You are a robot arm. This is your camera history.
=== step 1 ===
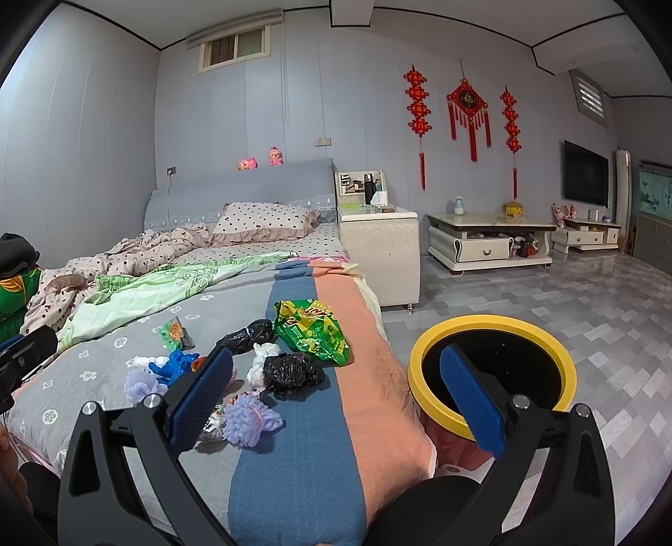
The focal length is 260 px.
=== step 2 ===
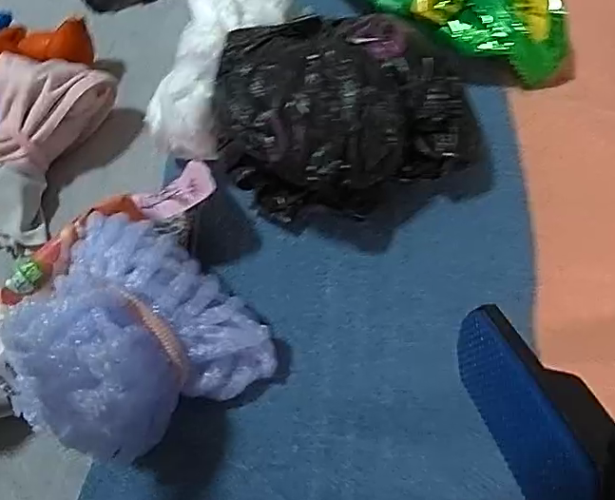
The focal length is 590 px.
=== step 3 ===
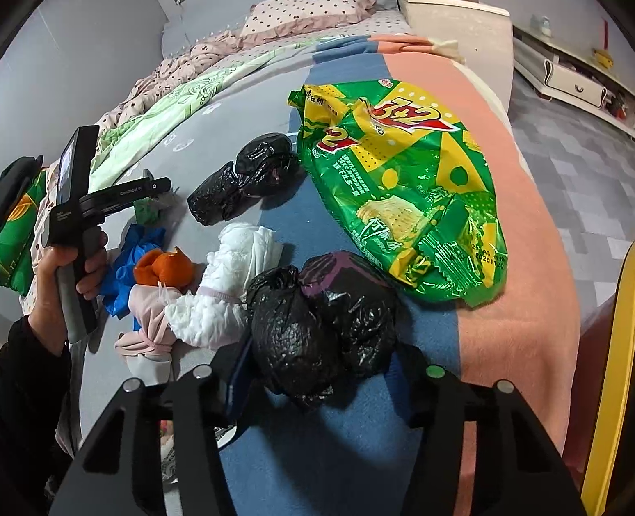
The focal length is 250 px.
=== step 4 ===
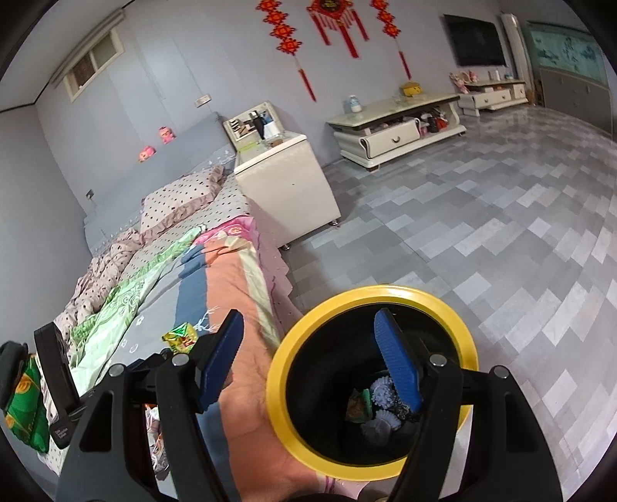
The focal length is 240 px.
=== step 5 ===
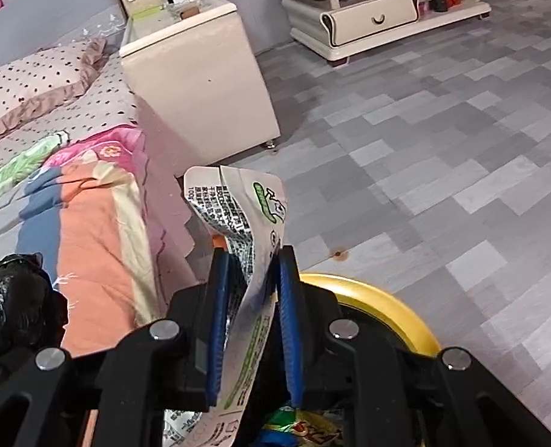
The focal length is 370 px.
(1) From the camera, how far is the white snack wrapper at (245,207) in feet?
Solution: Depth: 0.4 ft.
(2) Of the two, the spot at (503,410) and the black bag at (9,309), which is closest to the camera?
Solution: That would be the spot at (503,410).
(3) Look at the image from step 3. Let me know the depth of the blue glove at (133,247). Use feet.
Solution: About 0.7 ft.
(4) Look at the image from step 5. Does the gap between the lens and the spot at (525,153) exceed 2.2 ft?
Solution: yep
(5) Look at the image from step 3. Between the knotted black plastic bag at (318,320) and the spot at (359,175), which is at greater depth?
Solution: the spot at (359,175)
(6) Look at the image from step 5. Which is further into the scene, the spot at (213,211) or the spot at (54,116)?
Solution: The spot at (54,116) is deeper.
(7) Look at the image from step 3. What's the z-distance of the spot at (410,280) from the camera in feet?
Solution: Approximately 0.3 ft.
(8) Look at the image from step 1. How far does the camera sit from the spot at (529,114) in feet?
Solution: It's 6.9 ft away.
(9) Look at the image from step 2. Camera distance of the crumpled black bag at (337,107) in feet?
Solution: It's roughly 0.5 ft from the lens.
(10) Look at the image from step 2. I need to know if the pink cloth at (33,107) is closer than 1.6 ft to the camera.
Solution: yep
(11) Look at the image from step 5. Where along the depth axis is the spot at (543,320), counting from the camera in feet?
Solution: 2.4 ft, roughly.
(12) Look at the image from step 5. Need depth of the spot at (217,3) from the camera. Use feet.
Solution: I'd say 3.9 ft.
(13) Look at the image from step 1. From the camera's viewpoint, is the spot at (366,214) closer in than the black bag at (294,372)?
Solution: nope
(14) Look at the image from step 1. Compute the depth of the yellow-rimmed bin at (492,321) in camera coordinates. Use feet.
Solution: I'd say 1.4 ft.
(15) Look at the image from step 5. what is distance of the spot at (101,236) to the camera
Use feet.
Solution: Somewhere near 1.8 ft.
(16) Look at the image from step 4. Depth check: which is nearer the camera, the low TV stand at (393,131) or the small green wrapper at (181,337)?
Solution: The small green wrapper sits closer.
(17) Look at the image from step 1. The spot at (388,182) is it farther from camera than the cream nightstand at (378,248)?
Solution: yep
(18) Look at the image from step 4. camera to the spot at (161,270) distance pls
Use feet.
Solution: Looks like 2.8 ft.
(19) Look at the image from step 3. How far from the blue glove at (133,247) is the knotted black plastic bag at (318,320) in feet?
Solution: Straight line: 0.8 ft.
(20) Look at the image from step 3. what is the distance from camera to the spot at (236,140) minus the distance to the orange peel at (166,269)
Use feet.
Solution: 0.4 ft farther.
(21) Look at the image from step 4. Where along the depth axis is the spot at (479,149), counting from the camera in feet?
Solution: I'd estimate 5.2 ft.
